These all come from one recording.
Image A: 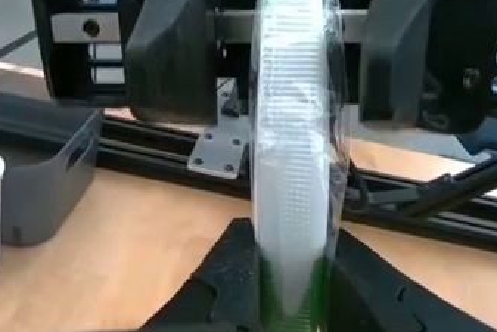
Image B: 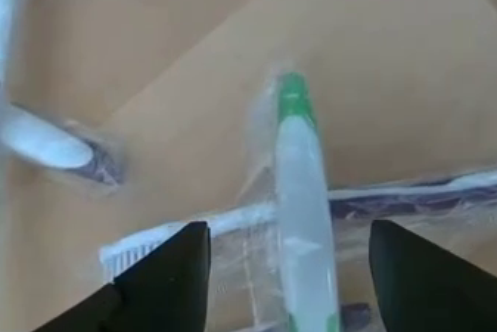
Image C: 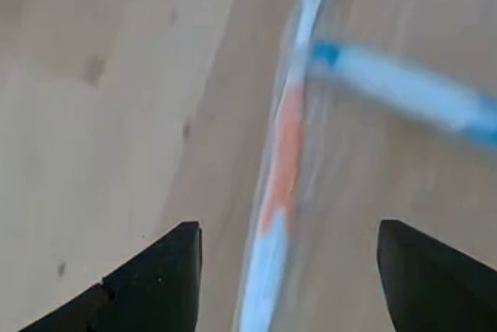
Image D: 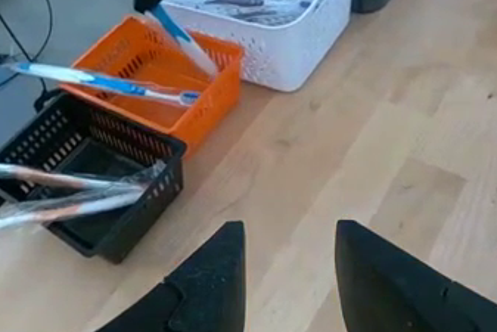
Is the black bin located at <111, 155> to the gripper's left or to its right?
Left, that's it.
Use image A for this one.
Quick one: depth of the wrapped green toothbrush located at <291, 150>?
Estimated at 0.081 meters.
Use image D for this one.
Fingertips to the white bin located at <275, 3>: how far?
approx 0.430 meters
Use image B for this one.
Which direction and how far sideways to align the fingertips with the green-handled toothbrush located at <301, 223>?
Maybe 0.005 meters right.
